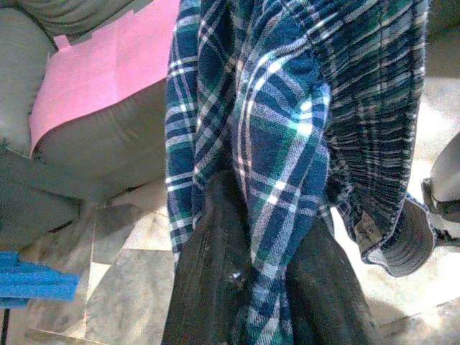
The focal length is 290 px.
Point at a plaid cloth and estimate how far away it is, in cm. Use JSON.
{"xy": [282, 85], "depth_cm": 6.2}
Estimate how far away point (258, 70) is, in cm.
6.4
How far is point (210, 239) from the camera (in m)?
0.063
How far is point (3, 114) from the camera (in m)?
0.729
